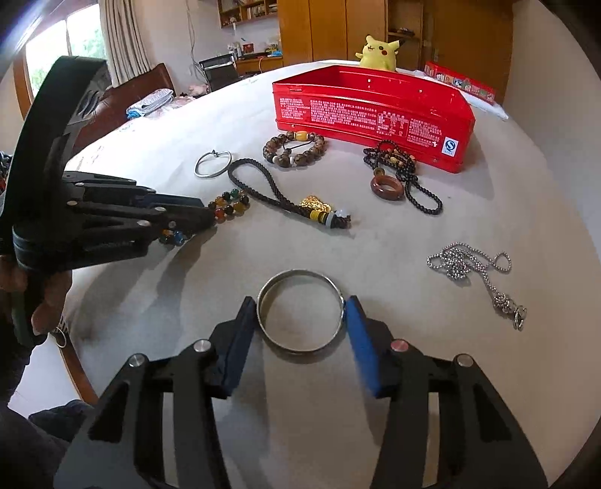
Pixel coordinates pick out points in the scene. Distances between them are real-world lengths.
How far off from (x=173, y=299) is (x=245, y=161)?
15.6 cm

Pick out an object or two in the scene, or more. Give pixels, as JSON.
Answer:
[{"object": "flat silver bangle", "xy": [301, 312]}, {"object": "silver ball chain", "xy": [473, 267]}]

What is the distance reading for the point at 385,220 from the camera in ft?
0.536

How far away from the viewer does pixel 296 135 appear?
25.4 cm

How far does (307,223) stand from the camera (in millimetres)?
165

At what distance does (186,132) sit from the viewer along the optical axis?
31.7 centimetres

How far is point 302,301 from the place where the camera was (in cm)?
12.8

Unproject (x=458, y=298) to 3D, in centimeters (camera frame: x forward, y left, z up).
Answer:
(11.9, -9.9, -3.3)

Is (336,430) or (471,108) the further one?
(471,108)

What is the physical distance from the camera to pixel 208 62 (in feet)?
5.493

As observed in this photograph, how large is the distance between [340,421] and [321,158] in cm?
22.1

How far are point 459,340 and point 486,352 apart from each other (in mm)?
23

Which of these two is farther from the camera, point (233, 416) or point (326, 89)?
point (326, 89)

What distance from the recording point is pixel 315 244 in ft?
0.501

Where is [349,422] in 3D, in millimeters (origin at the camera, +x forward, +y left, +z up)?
(85, -23, -83)

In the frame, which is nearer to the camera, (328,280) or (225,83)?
(328,280)

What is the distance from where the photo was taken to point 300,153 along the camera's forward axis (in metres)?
0.232

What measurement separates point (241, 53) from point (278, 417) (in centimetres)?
370.8
